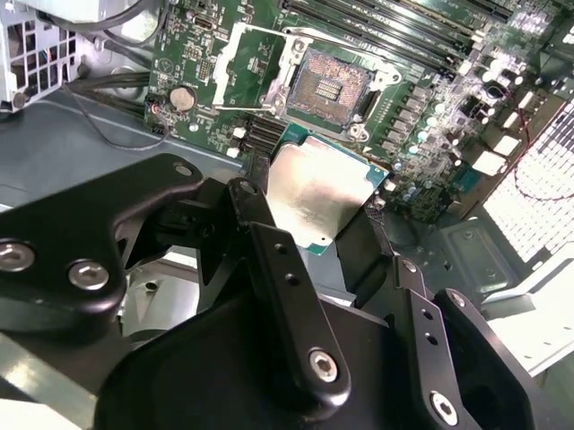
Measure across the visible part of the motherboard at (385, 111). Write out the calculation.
Physical size ≈ 33.4 cm
Opposite edges: (146, 111), (558, 111)
Size in pixels = 558 - 146 = 412 px
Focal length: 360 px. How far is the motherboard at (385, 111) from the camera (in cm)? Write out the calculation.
Depth = focal length × physical size / size in pixels = 360 × 33.4 / 412 = 29.2 cm
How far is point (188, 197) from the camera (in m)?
0.10
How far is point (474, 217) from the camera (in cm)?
31.9
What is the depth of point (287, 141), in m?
0.14
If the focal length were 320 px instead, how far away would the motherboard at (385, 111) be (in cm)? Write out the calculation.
Depth = focal length × physical size / size in pixels = 320 × 33.4 / 412 = 25.9 cm
